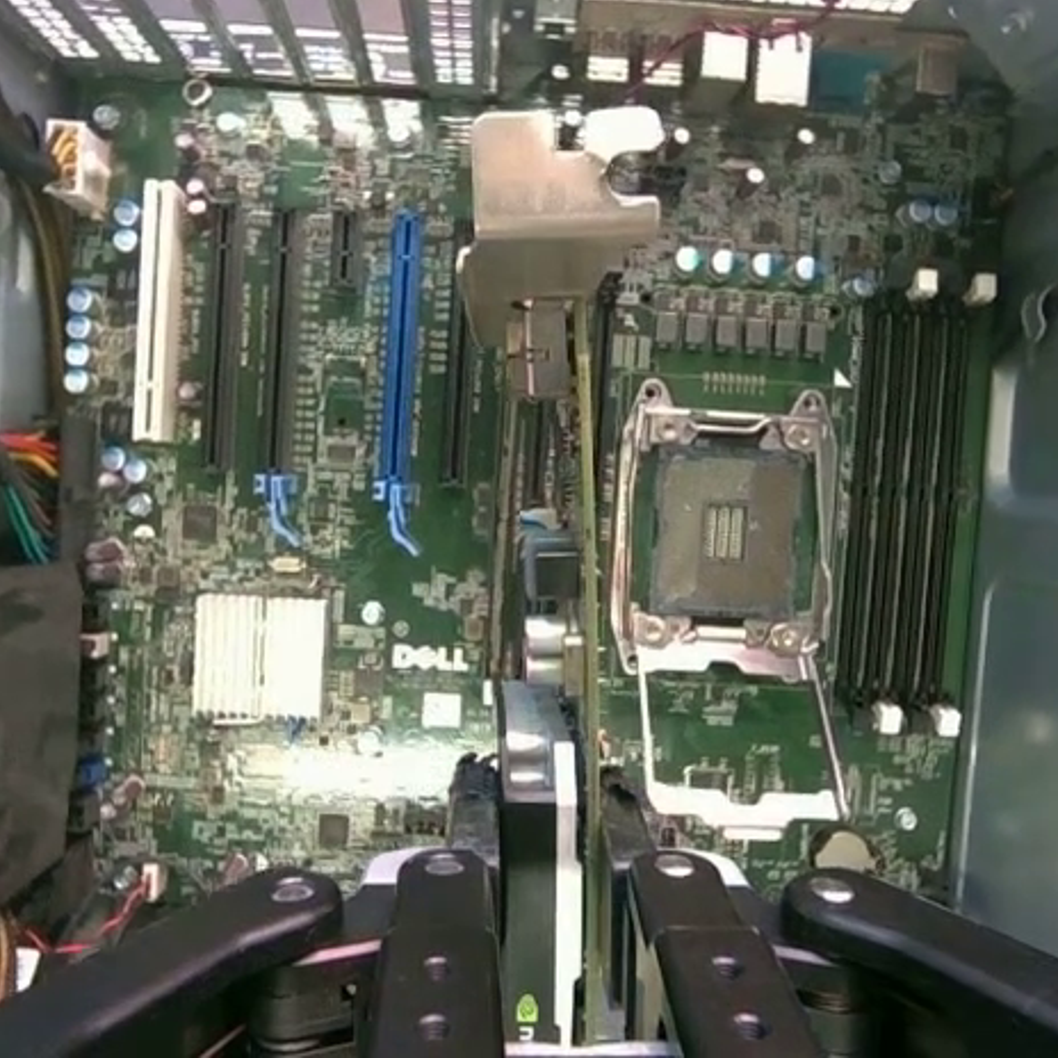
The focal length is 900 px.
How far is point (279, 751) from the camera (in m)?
0.316
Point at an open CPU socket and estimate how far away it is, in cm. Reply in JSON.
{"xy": [728, 523], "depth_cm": 31.4}
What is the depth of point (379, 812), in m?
0.318
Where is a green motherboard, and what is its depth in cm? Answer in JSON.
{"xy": [299, 762], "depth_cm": 31.6}
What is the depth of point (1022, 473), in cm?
29.9
